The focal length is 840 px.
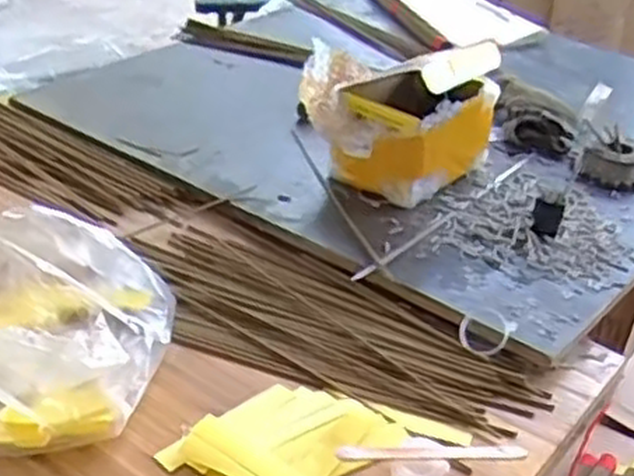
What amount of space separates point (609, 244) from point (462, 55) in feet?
0.772

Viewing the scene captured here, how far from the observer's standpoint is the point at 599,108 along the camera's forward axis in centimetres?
101.0

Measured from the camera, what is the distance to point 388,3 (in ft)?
4.259

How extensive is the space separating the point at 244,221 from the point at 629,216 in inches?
14.52

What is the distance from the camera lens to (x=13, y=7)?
2.528m

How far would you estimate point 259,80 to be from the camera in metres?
1.056

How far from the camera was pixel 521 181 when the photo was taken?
0.852 metres

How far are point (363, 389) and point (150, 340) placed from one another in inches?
6.28

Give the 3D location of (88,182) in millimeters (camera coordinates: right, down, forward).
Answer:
(-226, -53, 843)

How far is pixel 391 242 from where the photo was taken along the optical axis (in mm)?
747

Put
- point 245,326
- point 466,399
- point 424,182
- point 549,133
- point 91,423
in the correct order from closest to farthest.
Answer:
point 91,423
point 466,399
point 245,326
point 424,182
point 549,133

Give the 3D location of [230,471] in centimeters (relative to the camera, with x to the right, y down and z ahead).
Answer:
(-5.6, 15.1, 52.9)

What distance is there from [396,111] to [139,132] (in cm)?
28.5

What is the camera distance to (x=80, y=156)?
879 millimetres

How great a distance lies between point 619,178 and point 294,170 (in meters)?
0.329

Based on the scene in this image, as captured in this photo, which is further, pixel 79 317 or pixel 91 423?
pixel 79 317

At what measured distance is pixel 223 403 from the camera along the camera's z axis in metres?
0.595

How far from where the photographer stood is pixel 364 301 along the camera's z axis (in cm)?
68.9

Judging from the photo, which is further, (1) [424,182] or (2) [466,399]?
(1) [424,182]

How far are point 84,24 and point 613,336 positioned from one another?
1902 millimetres

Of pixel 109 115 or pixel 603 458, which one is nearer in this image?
pixel 109 115

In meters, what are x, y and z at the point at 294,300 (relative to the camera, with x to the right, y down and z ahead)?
(-0.018, 0.052, 0.688)

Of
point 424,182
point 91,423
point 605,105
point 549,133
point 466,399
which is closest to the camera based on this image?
point 91,423
